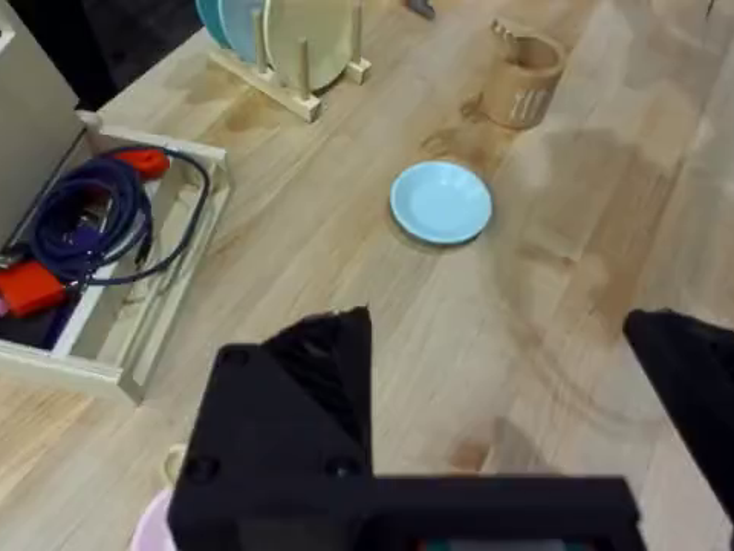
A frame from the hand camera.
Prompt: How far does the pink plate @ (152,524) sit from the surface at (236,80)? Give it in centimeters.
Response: 37.1

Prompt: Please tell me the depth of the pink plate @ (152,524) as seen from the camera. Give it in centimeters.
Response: 30.5

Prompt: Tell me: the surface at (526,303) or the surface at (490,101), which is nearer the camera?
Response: surface at (526,303)

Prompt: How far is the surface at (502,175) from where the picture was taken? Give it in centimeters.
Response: 46.7

